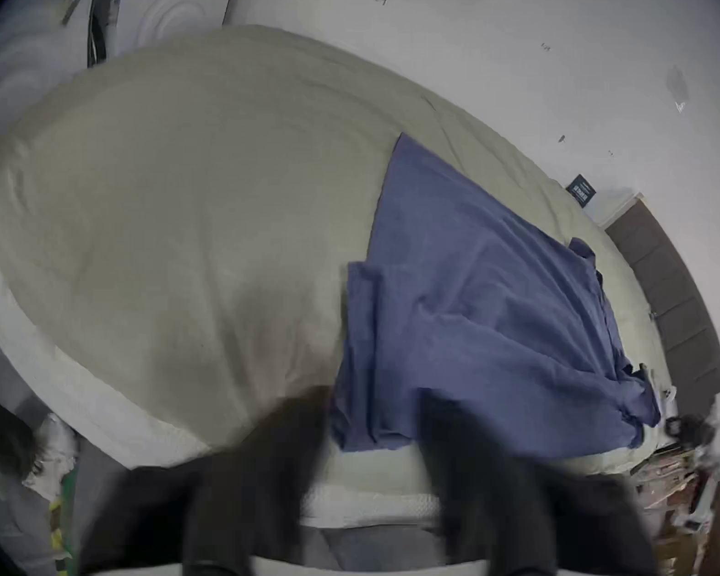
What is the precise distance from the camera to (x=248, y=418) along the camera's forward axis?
0.421 feet

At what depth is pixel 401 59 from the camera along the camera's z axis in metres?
0.761

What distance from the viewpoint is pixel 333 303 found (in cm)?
18.4

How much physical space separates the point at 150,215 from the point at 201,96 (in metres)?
0.225

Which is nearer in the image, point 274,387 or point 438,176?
point 274,387

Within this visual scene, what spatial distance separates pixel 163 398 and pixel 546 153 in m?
1.437

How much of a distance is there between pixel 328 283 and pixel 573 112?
1.328 m

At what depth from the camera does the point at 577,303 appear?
0.306 meters

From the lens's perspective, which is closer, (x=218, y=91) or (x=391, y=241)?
(x=391, y=241)

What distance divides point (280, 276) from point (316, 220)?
0.064m

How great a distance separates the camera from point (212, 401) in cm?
12.4

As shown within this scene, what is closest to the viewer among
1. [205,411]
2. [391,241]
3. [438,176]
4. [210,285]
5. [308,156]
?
[205,411]

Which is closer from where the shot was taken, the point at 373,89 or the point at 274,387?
the point at 274,387

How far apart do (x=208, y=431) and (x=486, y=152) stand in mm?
713

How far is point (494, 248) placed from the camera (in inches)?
10.48

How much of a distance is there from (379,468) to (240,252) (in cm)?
17.7

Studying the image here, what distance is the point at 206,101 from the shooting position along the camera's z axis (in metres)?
0.242

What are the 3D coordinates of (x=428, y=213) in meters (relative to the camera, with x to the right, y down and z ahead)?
(0.069, -0.076, 0.249)

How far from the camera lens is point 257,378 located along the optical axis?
0.141m

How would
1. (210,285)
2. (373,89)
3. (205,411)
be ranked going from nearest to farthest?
(205,411)
(210,285)
(373,89)

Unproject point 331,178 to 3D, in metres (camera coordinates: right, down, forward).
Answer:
(-0.030, -0.110, 0.247)

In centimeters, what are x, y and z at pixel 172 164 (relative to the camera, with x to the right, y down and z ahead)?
(-17.6, -11.3, 18.3)

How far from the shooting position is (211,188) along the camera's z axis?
0.188 m
